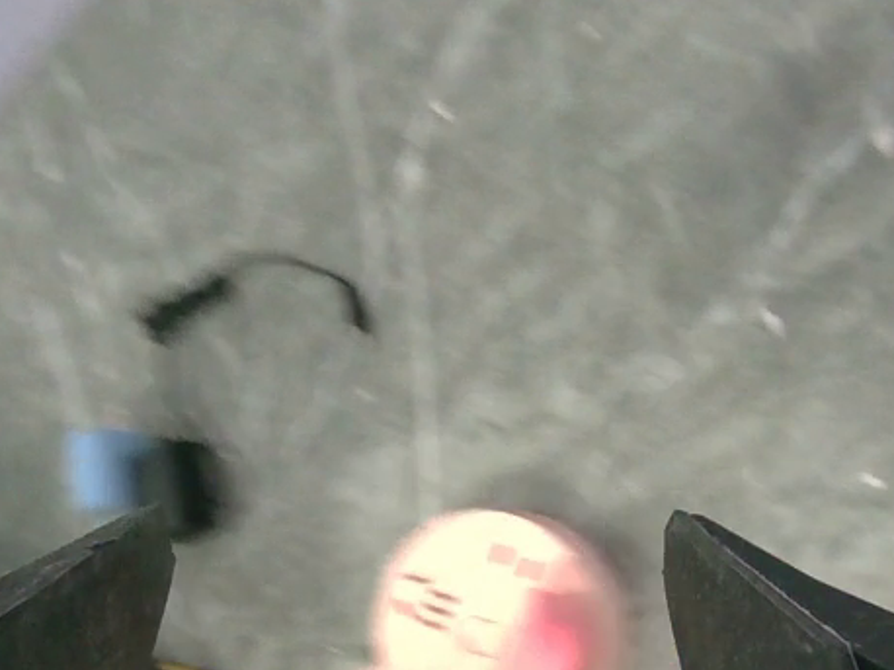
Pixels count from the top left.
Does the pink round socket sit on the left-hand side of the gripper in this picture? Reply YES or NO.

NO

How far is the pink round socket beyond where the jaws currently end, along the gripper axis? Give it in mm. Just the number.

96

